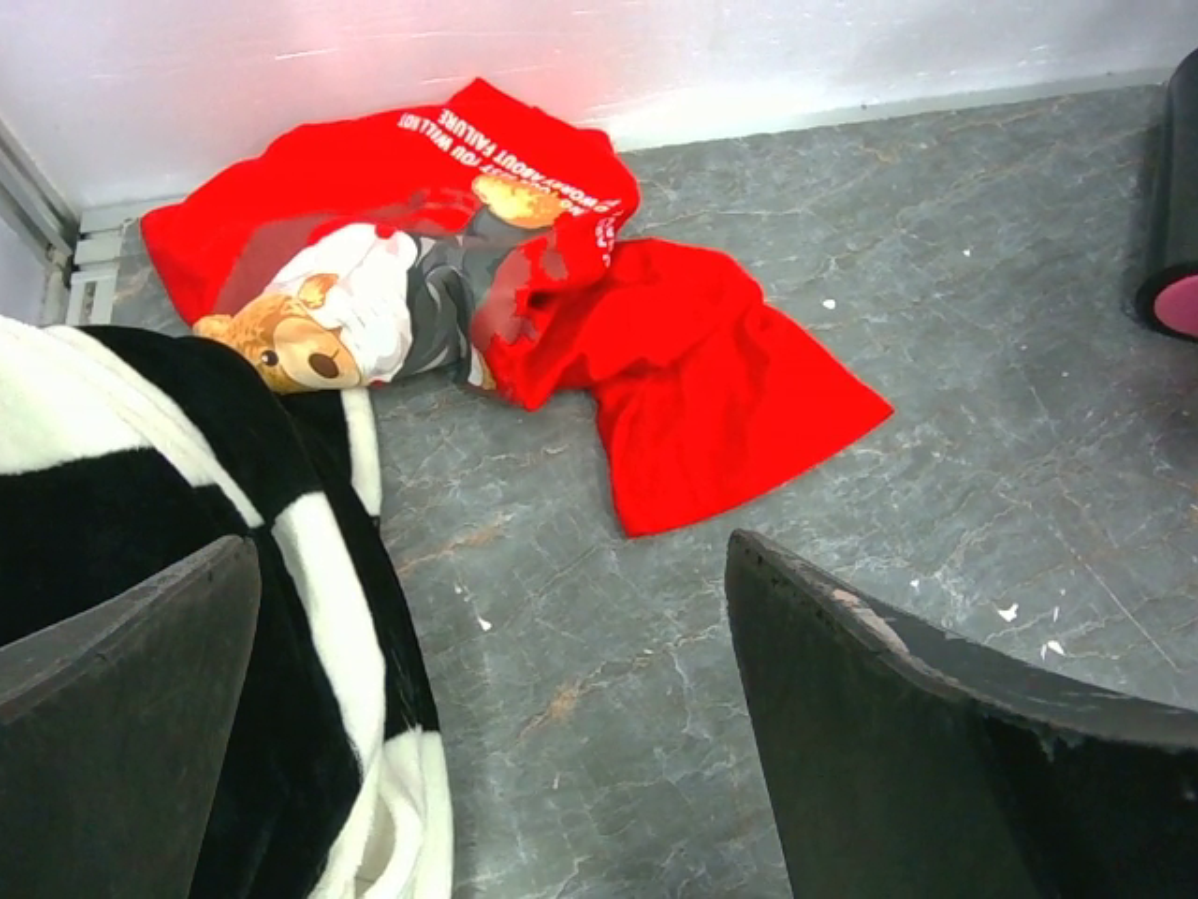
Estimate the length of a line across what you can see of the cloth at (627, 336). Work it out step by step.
True size ≈ 43.6 cm
Edges: (223, 171), (862, 433)
Apparent size = √((862 − 223)² + (433 − 171)²) = 691 px
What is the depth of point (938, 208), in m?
0.53
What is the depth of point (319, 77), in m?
0.53
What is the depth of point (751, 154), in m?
0.56
